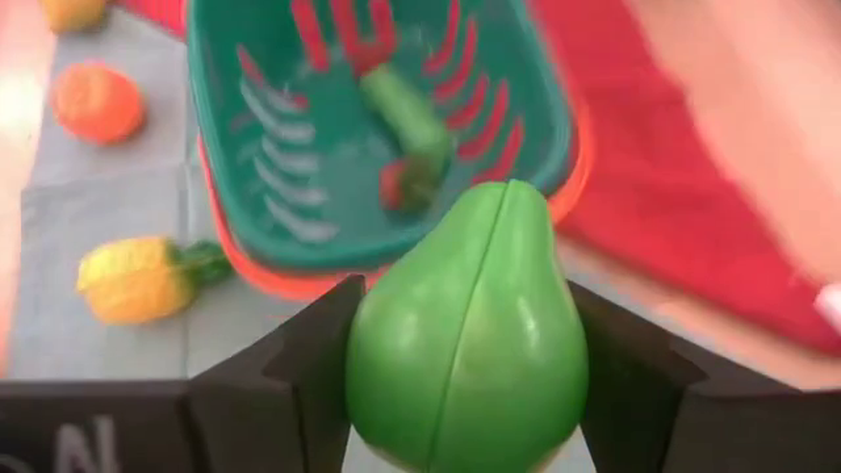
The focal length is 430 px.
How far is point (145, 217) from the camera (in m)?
0.29
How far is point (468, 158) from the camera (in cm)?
28.8
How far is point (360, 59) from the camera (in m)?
0.32
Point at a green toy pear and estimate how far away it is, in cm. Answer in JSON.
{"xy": [468, 348], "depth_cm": 7.4}
